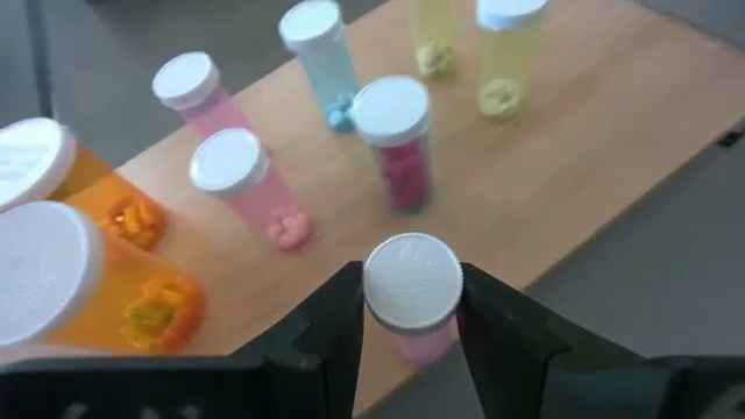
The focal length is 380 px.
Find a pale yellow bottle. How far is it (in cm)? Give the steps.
Pixel: (425, 23)
Edge pixels: (415, 42), (455, 35)
Size in pixels = √((455 − 415)² + (42 − 35)²) = 41 px
Physical size ≈ 2.1 cm
Depth = focal length × physical size / size in pixels = 380 × 2.1 / 41 = 19.5 cm
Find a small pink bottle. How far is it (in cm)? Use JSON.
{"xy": [234, 174], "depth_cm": 12.8}
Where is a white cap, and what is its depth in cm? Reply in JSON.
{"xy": [50, 236], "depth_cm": 11.8}
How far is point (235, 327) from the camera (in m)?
0.17
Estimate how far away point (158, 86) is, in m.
0.16
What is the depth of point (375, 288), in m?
0.10
